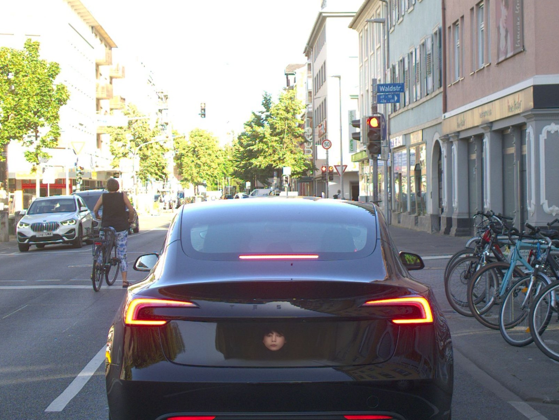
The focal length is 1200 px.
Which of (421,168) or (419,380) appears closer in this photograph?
(419,380)

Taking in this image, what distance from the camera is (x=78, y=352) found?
445 inches

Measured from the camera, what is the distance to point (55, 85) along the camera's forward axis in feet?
170

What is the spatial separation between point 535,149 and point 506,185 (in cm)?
458

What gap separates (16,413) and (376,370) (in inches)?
135

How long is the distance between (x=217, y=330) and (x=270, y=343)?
0.87 feet

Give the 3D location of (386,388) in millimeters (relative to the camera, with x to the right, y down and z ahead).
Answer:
(527, 869, 5885)

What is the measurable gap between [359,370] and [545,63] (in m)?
22.7

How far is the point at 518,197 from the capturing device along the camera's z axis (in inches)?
1273

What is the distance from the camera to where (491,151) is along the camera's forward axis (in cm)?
3506

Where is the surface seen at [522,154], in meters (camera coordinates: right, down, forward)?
(6.54, -1.49, 32.29)

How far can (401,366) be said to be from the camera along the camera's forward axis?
571 cm

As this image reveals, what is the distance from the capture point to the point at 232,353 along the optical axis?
223 inches

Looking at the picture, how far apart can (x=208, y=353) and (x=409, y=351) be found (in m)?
0.97

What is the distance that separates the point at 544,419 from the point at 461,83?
31.7 metres

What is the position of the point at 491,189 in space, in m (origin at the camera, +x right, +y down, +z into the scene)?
(6.22, -0.59, 35.10)

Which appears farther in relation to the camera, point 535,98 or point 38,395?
point 535,98

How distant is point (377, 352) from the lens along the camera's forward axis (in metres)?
5.82

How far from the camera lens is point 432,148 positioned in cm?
4598

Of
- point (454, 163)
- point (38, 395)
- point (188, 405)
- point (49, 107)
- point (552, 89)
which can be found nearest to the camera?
point (188, 405)

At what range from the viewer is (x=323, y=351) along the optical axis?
5782mm

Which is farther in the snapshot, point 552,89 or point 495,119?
point 495,119

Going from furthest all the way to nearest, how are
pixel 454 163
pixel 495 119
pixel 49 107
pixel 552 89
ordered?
pixel 49 107, pixel 454 163, pixel 495 119, pixel 552 89
